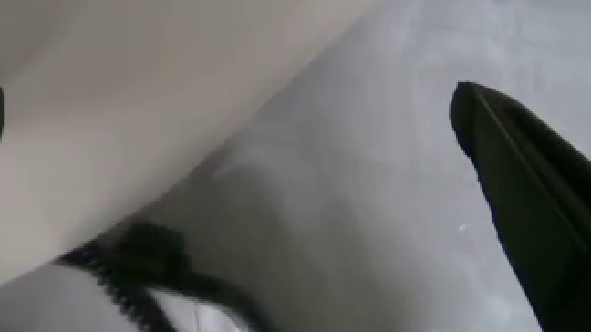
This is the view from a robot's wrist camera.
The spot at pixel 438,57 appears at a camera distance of 28 in.
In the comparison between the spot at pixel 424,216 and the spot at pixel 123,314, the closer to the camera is the spot at pixel 123,314.
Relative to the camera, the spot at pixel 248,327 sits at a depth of 20 in.
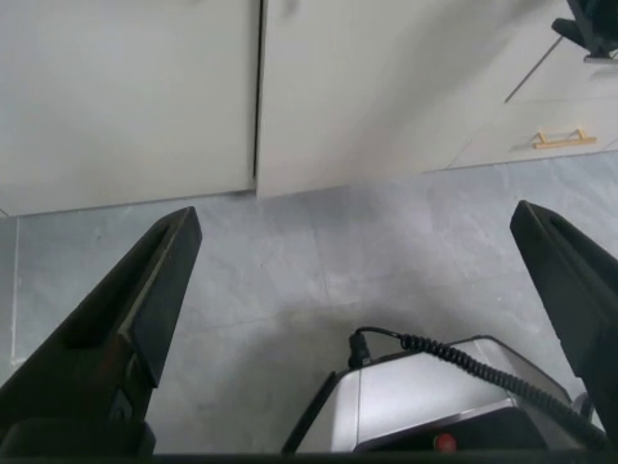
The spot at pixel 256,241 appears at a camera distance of 34 in.
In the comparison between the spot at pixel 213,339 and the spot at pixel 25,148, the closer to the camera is the spot at pixel 25,148.
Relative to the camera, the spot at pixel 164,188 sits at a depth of 29 in.
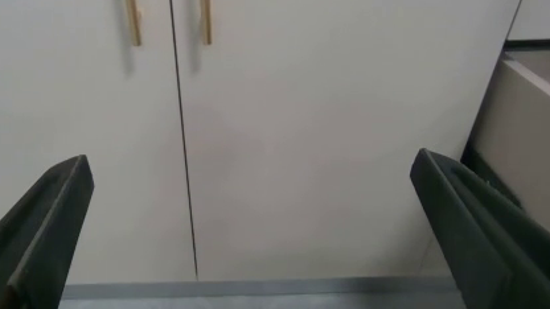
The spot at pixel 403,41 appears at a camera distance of 22 in.
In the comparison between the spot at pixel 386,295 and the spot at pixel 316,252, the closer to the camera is the spot at pixel 316,252.
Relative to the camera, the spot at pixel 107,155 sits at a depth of 24 in.
